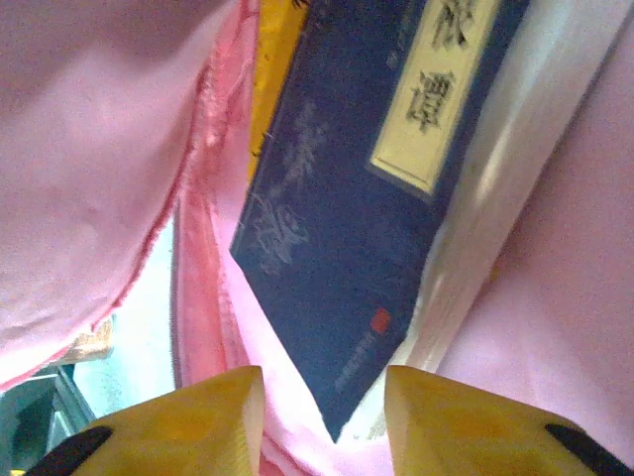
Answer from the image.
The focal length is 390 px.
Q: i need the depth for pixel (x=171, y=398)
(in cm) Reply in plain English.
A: The range from the camera to pixel (x=171, y=398) is 7.4 cm.
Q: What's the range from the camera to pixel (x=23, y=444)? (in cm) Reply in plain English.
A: Pixel (x=23, y=444) has a depth from the camera of 57.4 cm.
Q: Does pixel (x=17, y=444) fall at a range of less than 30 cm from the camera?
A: No
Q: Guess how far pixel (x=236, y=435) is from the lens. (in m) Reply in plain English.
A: Looking through the camera, pixel (x=236, y=435) is about 0.068 m away.
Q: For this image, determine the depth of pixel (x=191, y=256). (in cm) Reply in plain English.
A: Pixel (x=191, y=256) has a depth from the camera of 26.5 cm.
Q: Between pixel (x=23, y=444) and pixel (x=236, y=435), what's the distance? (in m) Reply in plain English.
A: From pixel (x=23, y=444) to pixel (x=236, y=435) it is 0.714 m.
